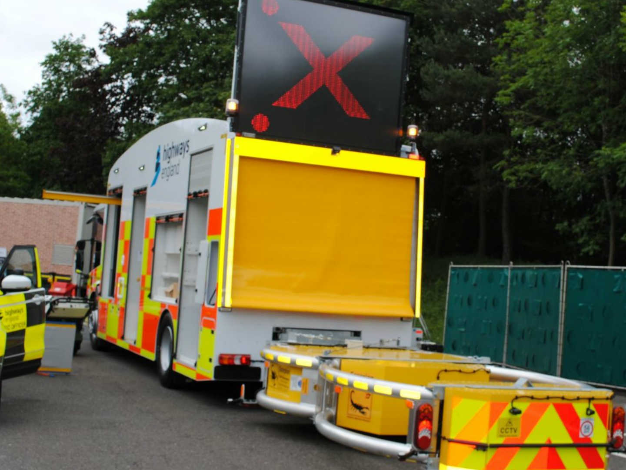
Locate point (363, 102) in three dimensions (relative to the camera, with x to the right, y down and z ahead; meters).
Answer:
(0.58, -1.53, 10.97)

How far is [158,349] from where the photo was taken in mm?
12377

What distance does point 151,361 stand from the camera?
15792 mm

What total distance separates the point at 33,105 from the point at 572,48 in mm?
33577

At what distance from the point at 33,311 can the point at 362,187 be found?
3792 mm

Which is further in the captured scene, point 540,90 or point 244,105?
point 540,90

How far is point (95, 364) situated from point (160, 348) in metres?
3.00

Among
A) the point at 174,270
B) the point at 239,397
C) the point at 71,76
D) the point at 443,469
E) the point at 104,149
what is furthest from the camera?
the point at 71,76

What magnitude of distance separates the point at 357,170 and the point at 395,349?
7.98ft

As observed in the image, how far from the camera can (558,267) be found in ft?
54.3

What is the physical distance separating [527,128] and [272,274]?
821 inches

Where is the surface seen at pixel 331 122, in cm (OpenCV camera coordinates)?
(21, -126, 1074)

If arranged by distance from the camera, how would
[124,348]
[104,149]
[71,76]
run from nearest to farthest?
1. [124,348]
2. [104,149]
3. [71,76]

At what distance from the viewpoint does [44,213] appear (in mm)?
36328

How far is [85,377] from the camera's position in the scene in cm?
1313

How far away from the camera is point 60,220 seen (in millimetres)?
37082

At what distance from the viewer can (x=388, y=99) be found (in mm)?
11096

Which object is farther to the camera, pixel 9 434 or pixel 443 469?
pixel 9 434

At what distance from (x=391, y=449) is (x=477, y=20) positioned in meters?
32.0

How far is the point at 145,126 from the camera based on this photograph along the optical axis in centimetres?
4014

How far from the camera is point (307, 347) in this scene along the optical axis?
927 cm

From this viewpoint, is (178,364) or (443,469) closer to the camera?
(443,469)

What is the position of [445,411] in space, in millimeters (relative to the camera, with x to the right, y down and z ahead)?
(797, 1064, 5755)
